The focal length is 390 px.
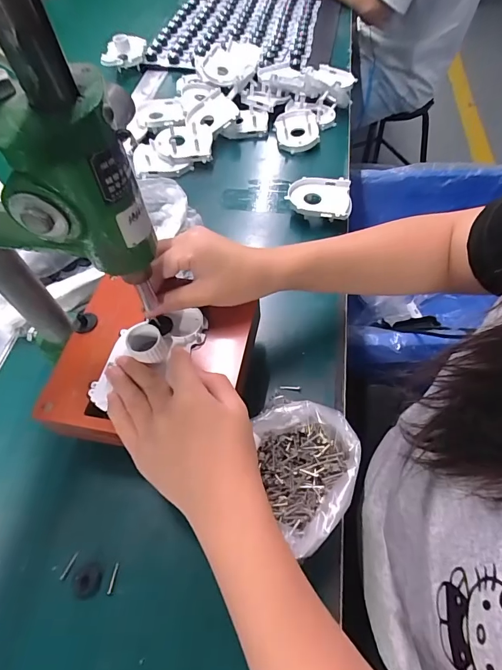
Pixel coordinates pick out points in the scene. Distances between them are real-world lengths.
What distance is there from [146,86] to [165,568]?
2.597ft

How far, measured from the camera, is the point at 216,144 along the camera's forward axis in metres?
0.589

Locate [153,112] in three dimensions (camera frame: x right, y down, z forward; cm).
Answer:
(-15.1, -35.3, 61.1)

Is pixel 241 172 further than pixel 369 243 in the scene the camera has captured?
Yes

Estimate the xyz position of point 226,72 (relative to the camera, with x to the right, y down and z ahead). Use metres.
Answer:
(-0.039, -0.436, 0.627)

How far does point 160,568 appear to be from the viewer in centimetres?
32.2

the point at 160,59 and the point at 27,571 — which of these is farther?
the point at 160,59

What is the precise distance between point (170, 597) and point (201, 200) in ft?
1.424

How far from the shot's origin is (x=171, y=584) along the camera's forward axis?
0.318 m

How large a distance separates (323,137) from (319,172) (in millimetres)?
56

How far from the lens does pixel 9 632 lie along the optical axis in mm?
303

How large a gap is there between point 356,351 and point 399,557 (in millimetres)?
296

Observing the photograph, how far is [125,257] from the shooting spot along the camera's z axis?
0.798 ft

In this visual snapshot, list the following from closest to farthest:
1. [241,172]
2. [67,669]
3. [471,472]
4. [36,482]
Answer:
[471,472], [67,669], [36,482], [241,172]

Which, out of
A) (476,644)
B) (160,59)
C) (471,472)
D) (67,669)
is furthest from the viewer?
(160,59)

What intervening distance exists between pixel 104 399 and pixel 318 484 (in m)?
0.181

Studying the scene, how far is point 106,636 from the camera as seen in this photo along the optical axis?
29.8 cm

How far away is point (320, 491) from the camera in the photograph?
31.1cm

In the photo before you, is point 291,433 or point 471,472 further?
point 291,433

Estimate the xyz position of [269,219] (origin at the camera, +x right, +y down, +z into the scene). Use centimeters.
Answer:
(2.6, -15.5, 51.0)

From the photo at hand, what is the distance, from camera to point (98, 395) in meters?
0.315

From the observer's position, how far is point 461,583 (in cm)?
23.2
